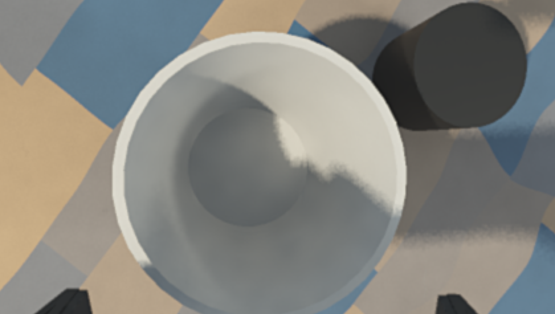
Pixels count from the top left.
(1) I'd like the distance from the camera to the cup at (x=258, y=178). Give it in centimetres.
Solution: About 21 centimetres from the camera.
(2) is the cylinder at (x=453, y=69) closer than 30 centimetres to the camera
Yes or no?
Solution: yes
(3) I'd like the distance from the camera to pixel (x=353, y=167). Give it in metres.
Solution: 0.17 metres, roughly.
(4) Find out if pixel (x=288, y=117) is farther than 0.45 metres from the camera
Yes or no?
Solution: no
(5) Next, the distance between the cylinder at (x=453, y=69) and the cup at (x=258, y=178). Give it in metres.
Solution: That's roughly 0.10 metres.
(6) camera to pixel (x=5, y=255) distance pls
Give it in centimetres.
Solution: About 21 centimetres from the camera.
